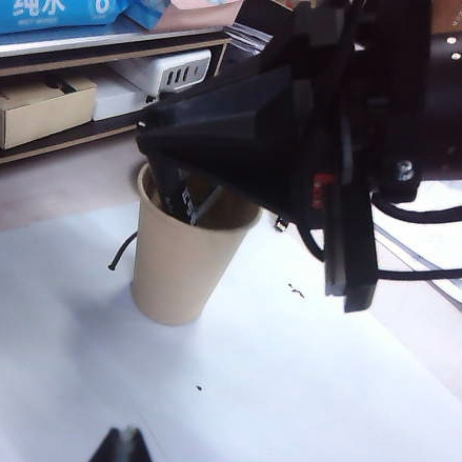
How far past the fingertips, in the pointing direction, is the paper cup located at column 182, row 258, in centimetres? 17.1
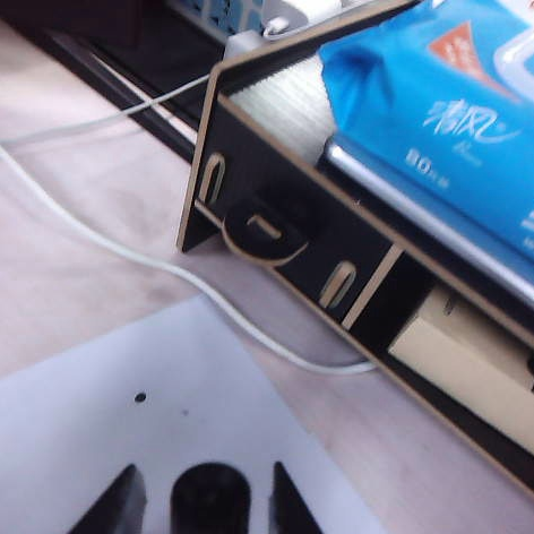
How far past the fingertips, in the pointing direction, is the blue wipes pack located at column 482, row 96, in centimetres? 11.7
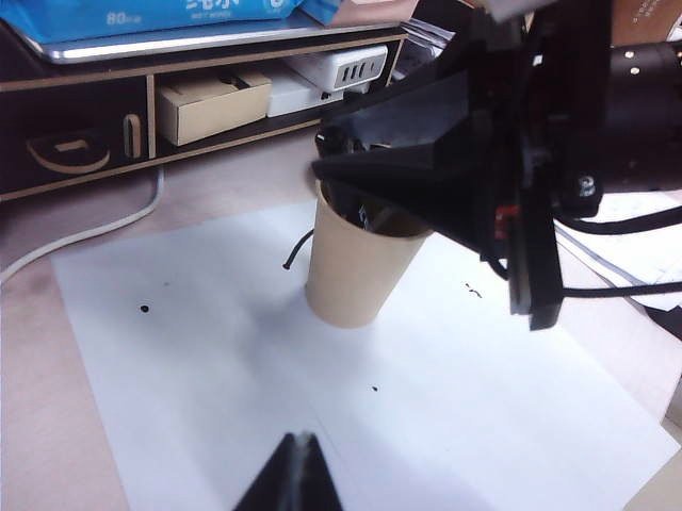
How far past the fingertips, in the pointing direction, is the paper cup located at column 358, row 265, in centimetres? 17.3
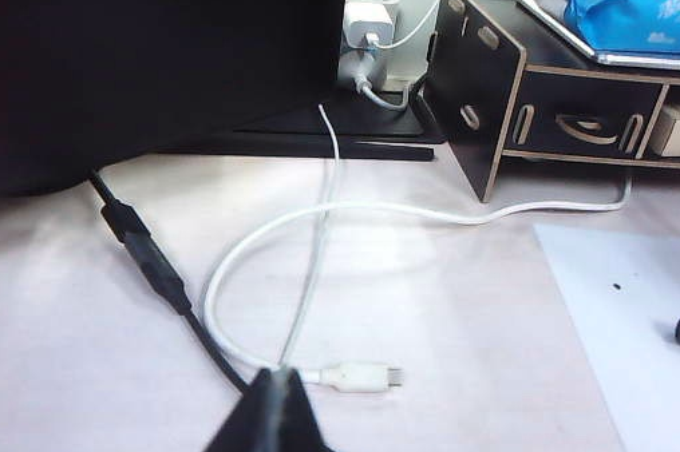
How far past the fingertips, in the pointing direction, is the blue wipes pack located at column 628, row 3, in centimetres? 33.0
